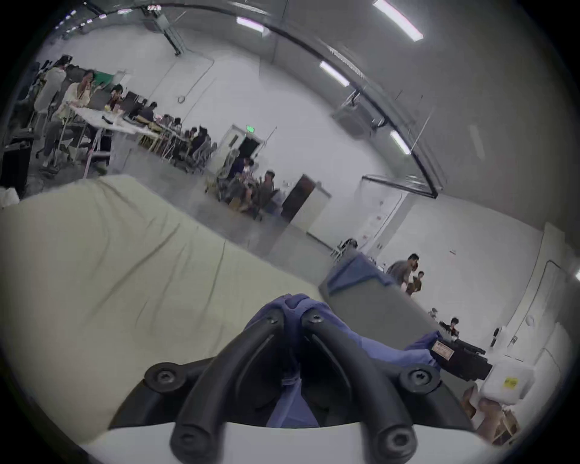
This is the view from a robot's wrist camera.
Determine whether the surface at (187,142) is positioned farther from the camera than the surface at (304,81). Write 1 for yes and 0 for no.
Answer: 0
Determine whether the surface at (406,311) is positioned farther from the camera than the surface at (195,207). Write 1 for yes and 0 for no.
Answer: 0
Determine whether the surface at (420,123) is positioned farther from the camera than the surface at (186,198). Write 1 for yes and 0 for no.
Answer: 1
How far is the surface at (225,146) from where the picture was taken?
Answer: approx. 6.00m
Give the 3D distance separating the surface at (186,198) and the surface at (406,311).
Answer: approx. 3.41m
